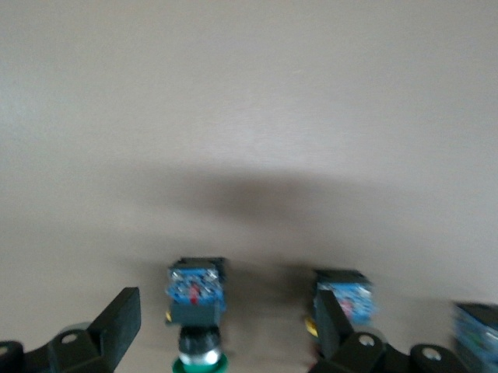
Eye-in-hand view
**What's the spacing between the jaw tips and the green-capped button @ column 201, row 359?**
71 mm

